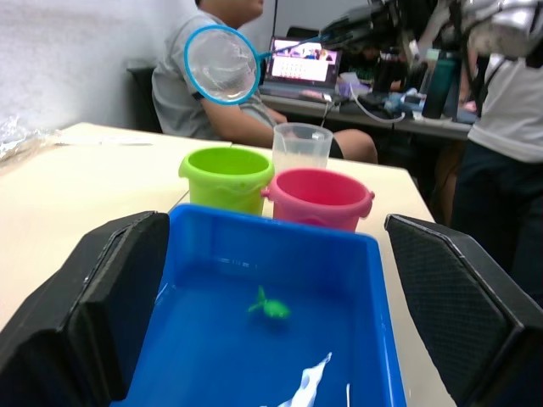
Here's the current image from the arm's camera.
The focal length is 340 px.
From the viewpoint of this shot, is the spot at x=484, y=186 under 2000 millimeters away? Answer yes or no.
Yes
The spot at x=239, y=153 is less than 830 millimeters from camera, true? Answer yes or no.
Yes
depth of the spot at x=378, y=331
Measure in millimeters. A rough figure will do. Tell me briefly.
Depth: 211 millimeters.
